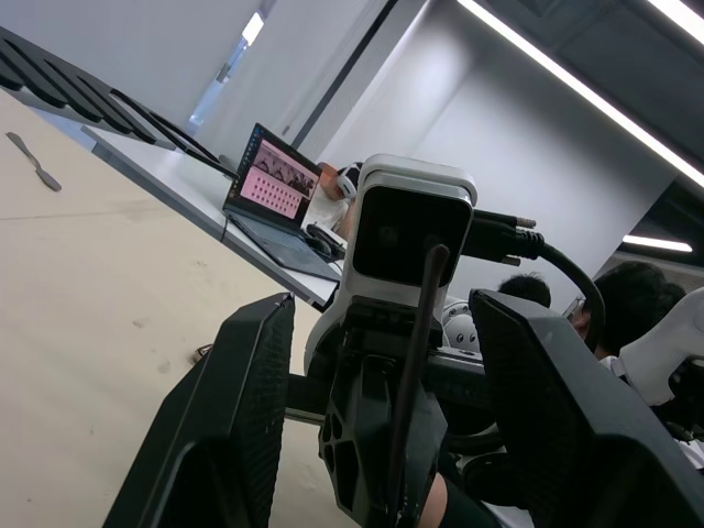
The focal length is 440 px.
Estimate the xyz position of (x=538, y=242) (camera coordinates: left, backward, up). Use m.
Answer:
(-0.077, -0.170, 0.009)

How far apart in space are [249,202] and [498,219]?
0.951 metres

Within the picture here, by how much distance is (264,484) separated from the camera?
0.070 meters

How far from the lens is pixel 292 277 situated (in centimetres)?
91.7

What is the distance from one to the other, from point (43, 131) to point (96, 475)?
2.074ft

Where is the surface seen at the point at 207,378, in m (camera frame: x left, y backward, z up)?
(0.020, -0.065, -0.017)

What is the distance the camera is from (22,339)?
272 millimetres

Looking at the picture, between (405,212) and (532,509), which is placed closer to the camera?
(532,509)

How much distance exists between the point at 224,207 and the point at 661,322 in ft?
3.005

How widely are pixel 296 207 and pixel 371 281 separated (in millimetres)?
1038

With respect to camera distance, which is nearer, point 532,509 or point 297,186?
point 532,509

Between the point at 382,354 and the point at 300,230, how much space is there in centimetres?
110.1

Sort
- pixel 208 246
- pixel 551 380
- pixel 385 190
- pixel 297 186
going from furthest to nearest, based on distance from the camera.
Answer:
pixel 297 186 > pixel 208 246 > pixel 385 190 > pixel 551 380

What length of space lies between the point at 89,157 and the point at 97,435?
0.595 m

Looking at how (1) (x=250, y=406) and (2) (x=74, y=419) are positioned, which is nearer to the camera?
(1) (x=250, y=406)

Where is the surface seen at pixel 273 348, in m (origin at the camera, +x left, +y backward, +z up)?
(0.013, -0.080, -0.015)

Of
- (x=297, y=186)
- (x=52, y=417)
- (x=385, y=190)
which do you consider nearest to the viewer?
(x=385, y=190)

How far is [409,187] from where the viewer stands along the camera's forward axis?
0.158 m

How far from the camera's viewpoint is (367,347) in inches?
6.52

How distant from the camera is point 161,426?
0.061m

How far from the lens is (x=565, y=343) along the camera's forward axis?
6.9 centimetres

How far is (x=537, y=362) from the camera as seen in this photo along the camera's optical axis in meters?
0.069

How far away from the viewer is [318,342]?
7.45 inches
